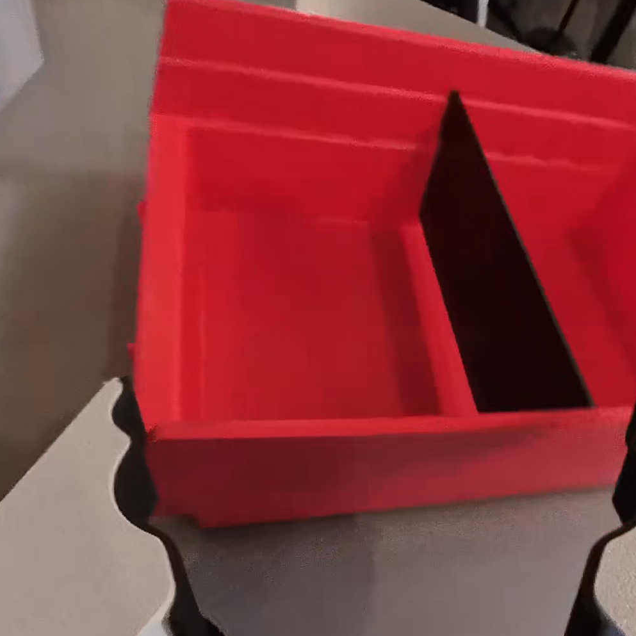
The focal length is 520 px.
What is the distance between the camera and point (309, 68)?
0.27 metres

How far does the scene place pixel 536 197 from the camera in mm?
329

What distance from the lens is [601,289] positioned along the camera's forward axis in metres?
0.32

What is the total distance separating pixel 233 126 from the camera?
28.8cm

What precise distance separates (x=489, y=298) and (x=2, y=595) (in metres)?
0.21

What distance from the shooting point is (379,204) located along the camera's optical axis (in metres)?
0.32

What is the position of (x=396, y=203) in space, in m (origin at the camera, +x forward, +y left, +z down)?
(0.323, -0.052, -0.065)

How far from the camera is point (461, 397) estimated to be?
25.3cm

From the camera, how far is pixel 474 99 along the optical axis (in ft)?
0.94

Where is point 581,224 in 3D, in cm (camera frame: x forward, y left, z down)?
(34.6, -18.3, -6.1)

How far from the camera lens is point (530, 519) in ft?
0.71

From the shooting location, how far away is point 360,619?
0.18 meters

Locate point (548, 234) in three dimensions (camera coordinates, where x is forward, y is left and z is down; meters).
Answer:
(0.347, -0.161, -0.055)
